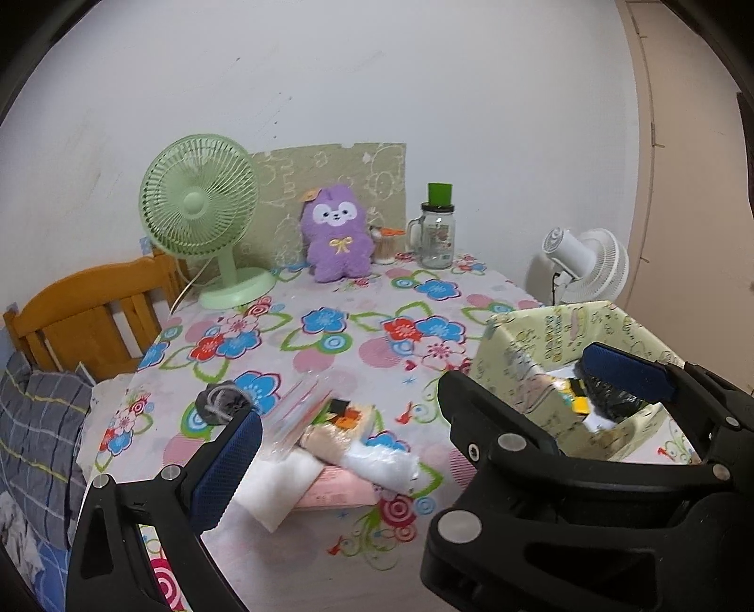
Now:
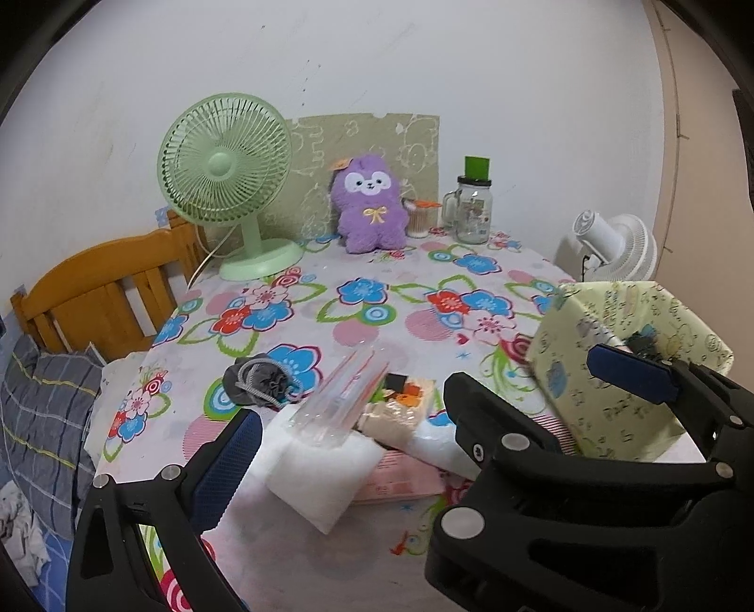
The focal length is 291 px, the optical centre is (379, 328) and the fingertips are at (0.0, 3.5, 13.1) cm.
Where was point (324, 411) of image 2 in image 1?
[269, 431]
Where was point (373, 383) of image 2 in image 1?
[315, 408]
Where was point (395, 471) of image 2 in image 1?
[333, 483]
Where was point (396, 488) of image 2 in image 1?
[333, 498]
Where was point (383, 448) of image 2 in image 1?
[323, 464]
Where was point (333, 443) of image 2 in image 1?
[277, 457]
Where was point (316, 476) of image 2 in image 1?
[265, 484]
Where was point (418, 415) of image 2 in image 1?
[351, 437]
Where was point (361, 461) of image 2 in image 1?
[303, 474]
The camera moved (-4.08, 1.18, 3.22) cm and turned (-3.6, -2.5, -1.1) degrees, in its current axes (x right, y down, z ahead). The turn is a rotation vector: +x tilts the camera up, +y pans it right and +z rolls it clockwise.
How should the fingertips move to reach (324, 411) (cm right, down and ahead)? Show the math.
Match in image 1: (269, 431)
Lens distortion: too large to triangulate
Depth ≈ 18.0 cm
Right of the camera ≈ -3.6 cm
Down from the camera ≈ 5.4 cm
From the fingertips = (right, down, depth) - fingertips = (-3.6, 5.4, 18.0) - (0.0, 3.5, 13.1) = (-3.6, 1.9, 4.9) cm
Would the fingertips close on that exact spot? no
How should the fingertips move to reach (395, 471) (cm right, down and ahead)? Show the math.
Match in image 1: (333, 483)
Lens distortion: too large to triangulate
Depth ≈ 18.2 cm
Right of the camera ≈ 1.1 cm
Down from the camera ≈ 9.8 cm
From the fingertips = (right, down, depth) - fingertips = (1.1, 9.8, 18.2) - (0.0, 3.5, 13.1) = (1.1, 6.3, 5.1) cm
Would the fingertips close on that exact spot? no
